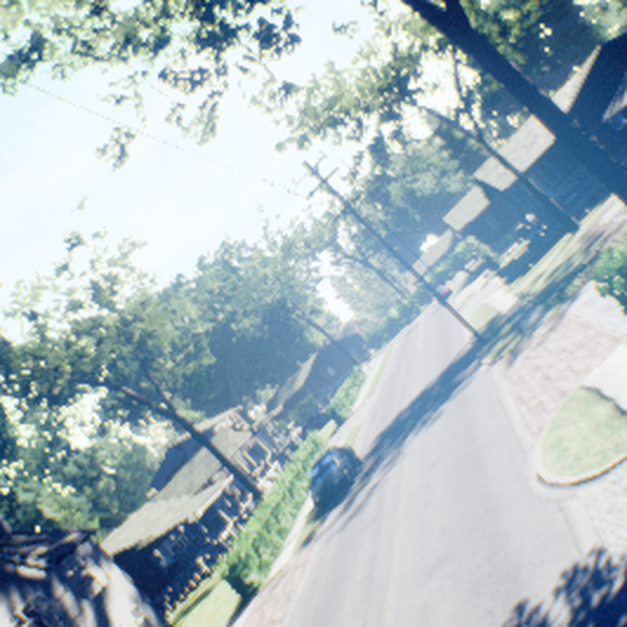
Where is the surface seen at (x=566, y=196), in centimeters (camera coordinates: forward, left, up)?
(5270, -1777, 835)

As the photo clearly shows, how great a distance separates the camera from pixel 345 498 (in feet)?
105

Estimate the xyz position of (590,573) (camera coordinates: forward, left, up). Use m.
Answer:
(10.80, -3.85, -3.58)

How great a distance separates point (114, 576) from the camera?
41.4 m

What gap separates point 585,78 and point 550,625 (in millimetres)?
43737

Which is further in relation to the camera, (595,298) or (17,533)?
(17,533)

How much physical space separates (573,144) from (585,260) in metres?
18.8

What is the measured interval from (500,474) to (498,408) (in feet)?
18.3

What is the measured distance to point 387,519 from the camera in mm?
23025

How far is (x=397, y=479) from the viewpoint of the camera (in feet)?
87.5

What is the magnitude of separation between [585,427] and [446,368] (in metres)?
24.0

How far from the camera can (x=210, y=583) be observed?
45.9m

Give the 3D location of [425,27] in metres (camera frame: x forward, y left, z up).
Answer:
(45.83, -6.95, 17.89)

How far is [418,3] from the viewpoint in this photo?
15.3m

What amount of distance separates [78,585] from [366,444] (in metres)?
17.8

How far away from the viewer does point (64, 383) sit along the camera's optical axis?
4210 cm

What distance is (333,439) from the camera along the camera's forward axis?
57507 mm

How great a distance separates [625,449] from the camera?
13.0 m

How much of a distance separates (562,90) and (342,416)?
98.5ft
